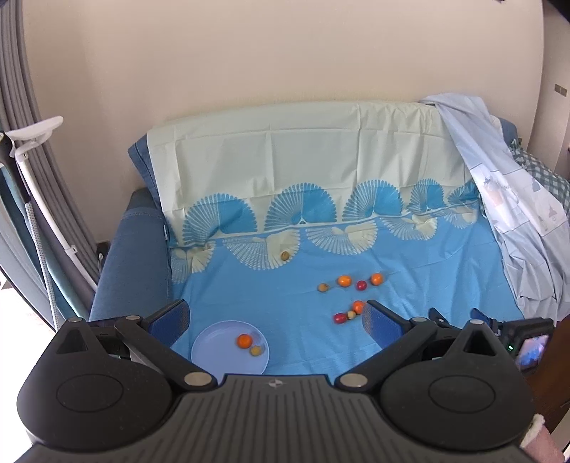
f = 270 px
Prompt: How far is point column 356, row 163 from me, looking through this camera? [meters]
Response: 0.880 meters

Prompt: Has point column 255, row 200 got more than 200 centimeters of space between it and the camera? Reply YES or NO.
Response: NO

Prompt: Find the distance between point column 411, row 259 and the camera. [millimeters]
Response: 808 millimeters

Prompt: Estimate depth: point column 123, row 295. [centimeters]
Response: 55.3 centimeters

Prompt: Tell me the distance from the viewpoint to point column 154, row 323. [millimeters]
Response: 96 millimeters

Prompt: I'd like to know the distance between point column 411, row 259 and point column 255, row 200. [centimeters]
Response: 55.8 centimeters

